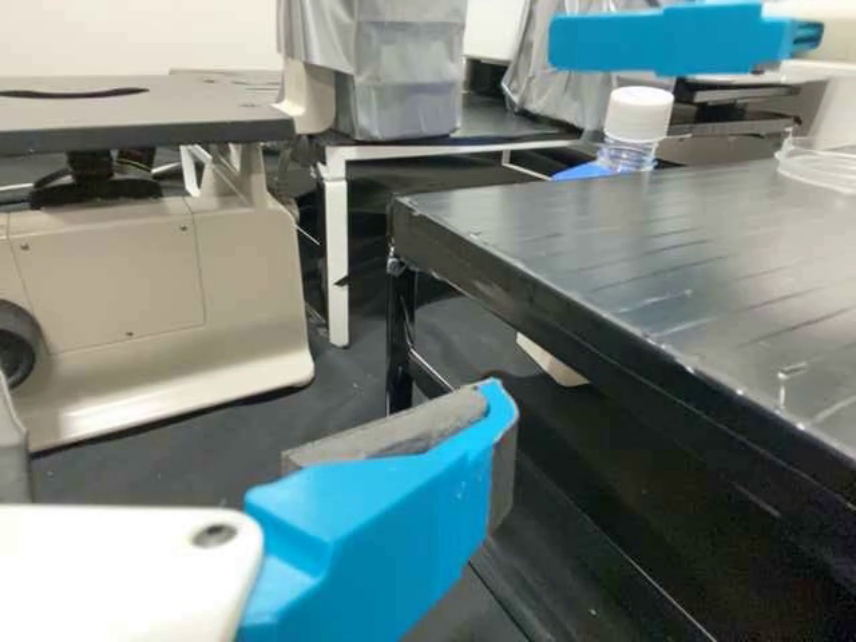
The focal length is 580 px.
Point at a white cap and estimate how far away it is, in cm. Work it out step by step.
Location: (639, 110)
Edge pixels: (609, 108), (669, 120)
Size in pixels = √((669 - 609)² + (120 - 108)²) = 61 px
Actual size ≈ 3.8 cm
Depth = focal length × actual size / size in pixels = 580 × 3.8 / 61 = 36.1 cm
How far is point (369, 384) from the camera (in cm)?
41.7
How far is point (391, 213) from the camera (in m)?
0.29
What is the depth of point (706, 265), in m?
0.22
